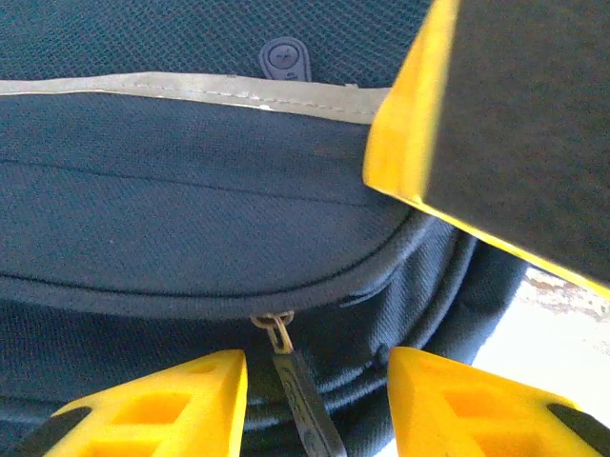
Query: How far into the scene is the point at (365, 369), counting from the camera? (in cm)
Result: Somewhere near 10.5 centimeters.
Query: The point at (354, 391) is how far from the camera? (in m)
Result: Around 0.104 meters.
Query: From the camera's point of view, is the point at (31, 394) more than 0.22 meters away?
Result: No.
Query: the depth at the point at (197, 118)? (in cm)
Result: The depth is 9.7 centimeters.
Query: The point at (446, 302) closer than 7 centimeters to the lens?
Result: No.
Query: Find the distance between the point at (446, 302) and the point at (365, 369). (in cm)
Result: Around 3.1 centimeters, point to point.
